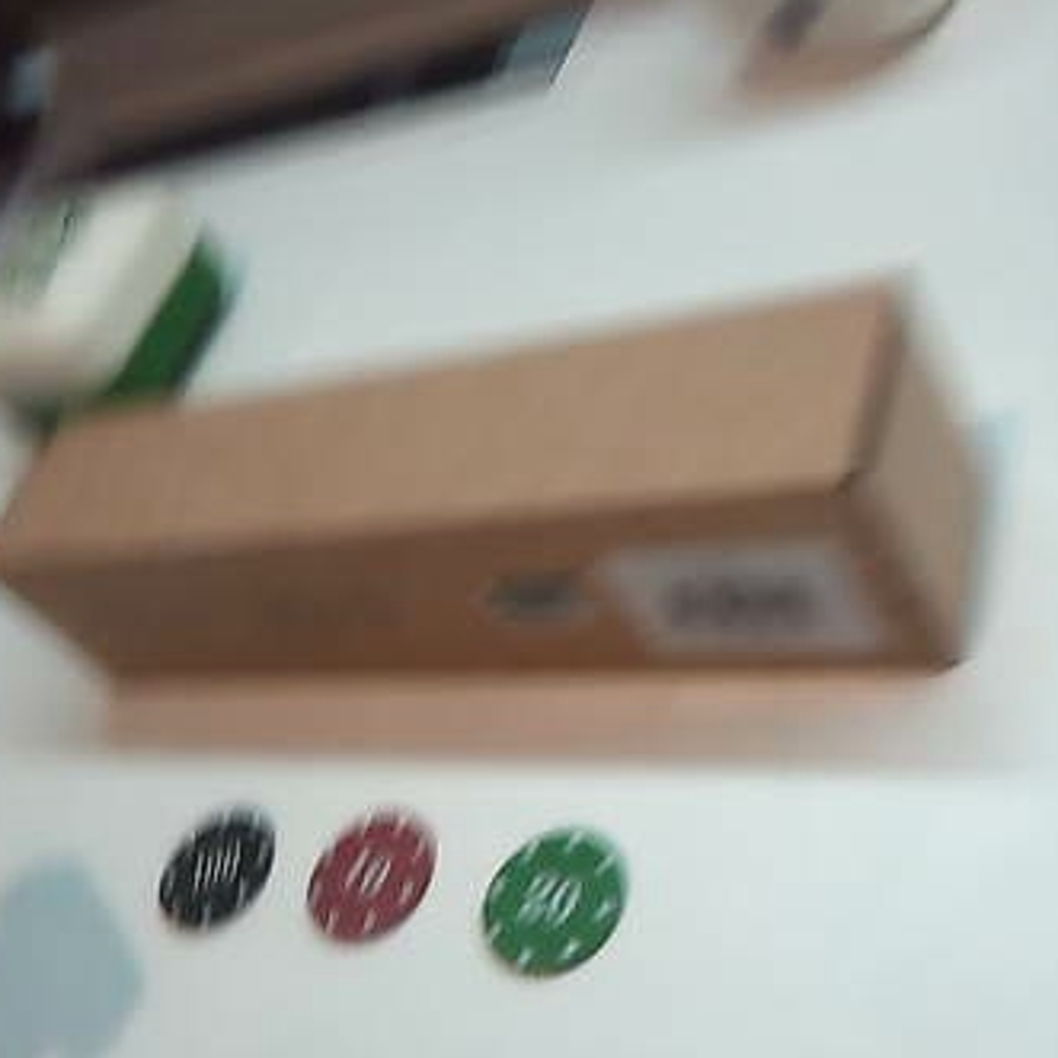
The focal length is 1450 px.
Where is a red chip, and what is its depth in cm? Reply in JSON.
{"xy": [372, 877], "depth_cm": 38.1}
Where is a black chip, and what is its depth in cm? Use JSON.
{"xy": [218, 871], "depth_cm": 40.9}
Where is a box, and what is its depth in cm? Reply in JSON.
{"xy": [743, 487], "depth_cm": 30.5}
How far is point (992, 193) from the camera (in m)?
0.43
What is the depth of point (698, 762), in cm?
35.4
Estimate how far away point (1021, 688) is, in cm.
32.4
